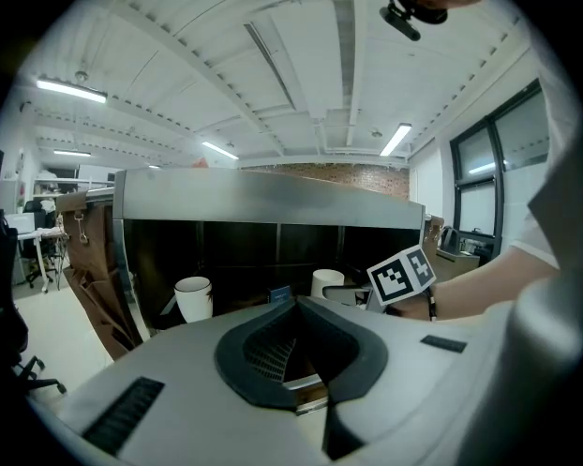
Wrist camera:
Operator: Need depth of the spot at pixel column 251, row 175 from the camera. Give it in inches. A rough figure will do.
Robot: About 8 in.
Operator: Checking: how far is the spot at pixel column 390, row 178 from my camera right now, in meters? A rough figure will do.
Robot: About 3.12 m.
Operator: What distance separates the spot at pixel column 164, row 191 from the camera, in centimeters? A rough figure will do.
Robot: About 16 cm.
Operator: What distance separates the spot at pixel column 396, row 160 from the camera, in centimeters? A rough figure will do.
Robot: About 291 cm.
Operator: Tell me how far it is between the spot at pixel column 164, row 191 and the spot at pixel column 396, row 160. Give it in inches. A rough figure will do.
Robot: About 172 in.
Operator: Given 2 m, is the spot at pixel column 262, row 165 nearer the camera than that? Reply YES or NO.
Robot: NO.
